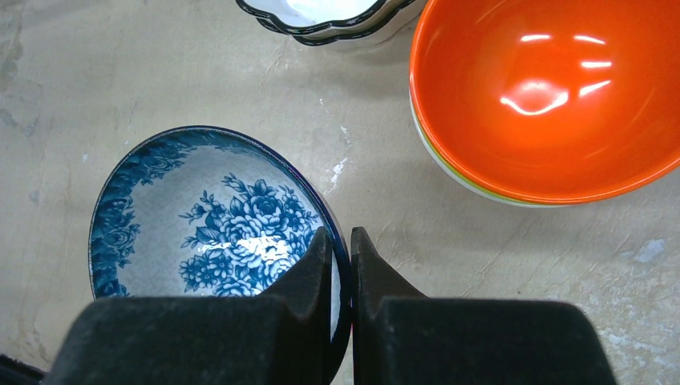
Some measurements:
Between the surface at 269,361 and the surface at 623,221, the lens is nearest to the surface at 269,361.
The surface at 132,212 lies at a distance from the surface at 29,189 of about 12 inches.
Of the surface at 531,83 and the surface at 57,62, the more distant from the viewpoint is the surface at 57,62.
